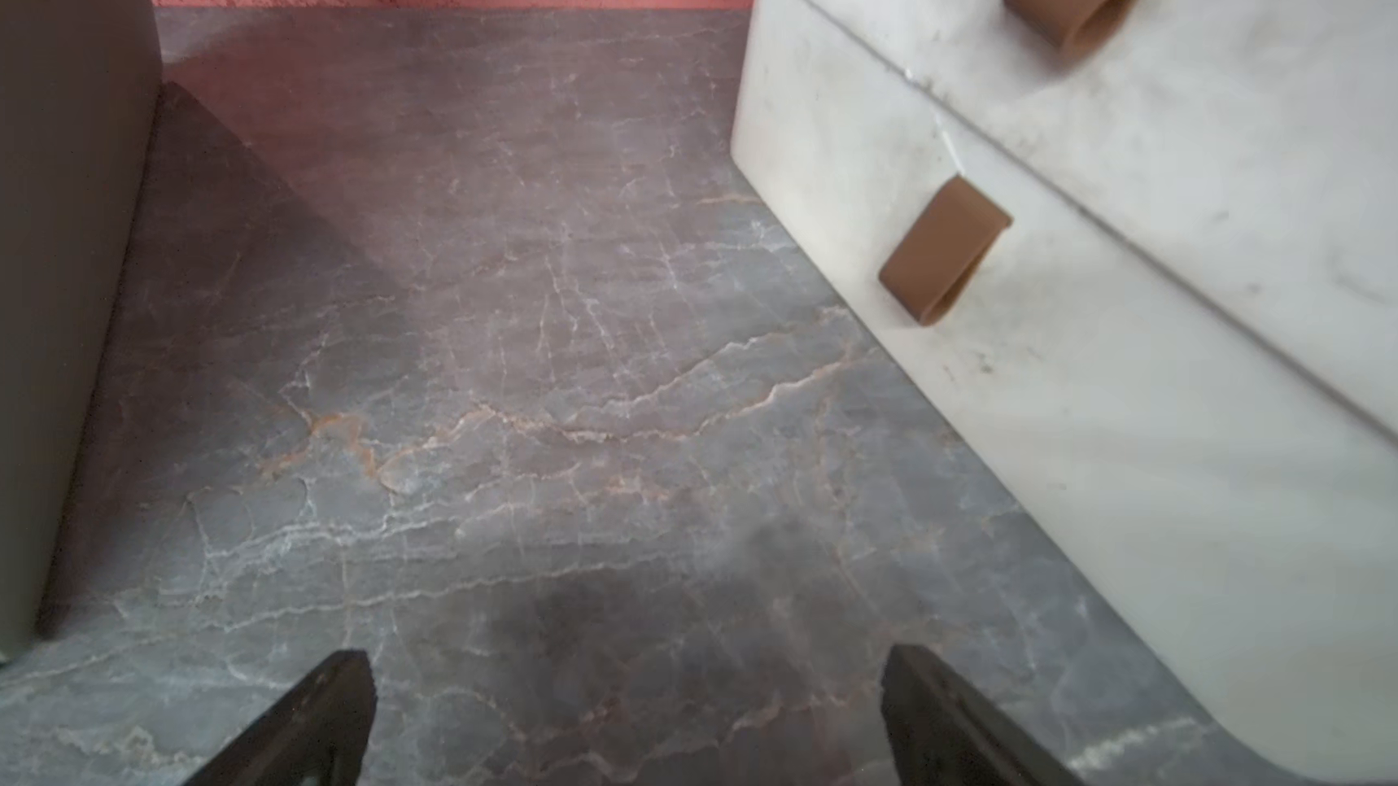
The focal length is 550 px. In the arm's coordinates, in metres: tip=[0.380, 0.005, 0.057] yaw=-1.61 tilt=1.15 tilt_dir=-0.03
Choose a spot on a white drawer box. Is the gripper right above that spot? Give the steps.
White drawer box: pixel (1116, 246)
Where the gripper would land: (626, 731)
Error right in the picture ≈ 0.104 m
Error up in the picture ≈ 0.072 m
Picture right, in the arm's axes = (cos(yaw), sin(yaw)) = (cos(-1.61), sin(-1.61)) = (-0.039, -0.999)
Picture up, in the arm's axes = (-sin(yaw), cos(yaw)) = (0.999, -0.039)
Move = error right · picture right + error up · picture up = 0.104 · (-0.039, -0.999) + 0.072 · (0.999, -0.039) = (0.068, -0.107) m
Target = tip + move = (0.380, 0.005) + (0.068, -0.107) = (0.448, -0.102) m
Distance to move = √(0.068² + (-0.107)²) = 0.127 m
Lined up (within 0.02 m)? 0.127 ≥ 0.02, so no
